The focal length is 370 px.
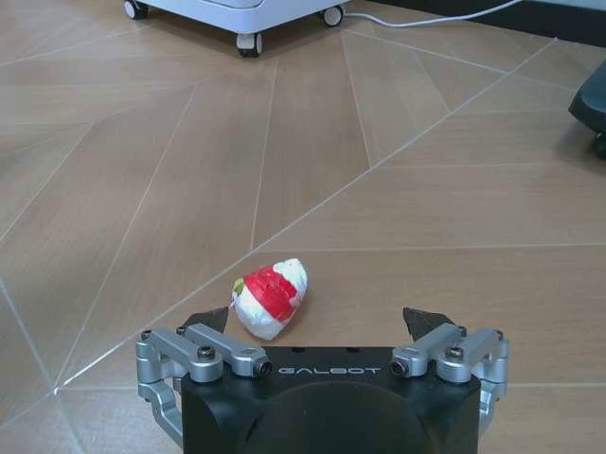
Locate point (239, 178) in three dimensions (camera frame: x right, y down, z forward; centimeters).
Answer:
(-7.5, -6.4, 46.7)

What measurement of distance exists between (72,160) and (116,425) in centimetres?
38.7

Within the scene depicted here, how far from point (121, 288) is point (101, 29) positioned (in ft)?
2.857

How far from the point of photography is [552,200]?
0.413 m

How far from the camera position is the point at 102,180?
474 millimetres

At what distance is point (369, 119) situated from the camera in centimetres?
55.8

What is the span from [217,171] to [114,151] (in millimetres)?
166

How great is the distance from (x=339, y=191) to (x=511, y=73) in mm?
462

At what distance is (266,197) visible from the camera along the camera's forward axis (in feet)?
1.435

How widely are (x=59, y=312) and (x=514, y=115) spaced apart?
63.3 cm

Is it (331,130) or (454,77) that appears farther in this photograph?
(454,77)

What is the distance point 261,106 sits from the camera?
0.601 meters

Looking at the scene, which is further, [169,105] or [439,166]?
[169,105]

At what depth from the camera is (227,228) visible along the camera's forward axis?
403 millimetres

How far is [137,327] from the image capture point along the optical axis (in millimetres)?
321

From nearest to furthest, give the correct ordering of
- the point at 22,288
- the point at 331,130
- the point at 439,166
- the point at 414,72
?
the point at 22,288
the point at 439,166
the point at 331,130
the point at 414,72

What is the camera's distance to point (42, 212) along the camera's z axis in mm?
435

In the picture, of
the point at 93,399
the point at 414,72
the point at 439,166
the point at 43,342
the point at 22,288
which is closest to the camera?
the point at 93,399

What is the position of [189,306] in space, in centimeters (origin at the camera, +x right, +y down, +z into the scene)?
(-9.8, 7.0, 33.4)

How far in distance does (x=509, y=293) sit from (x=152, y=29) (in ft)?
3.193

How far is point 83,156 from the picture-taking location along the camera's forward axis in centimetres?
51.6

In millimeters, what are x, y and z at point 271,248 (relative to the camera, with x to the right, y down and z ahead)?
(-28, 20, 380)

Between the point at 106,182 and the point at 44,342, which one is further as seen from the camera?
the point at 106,182
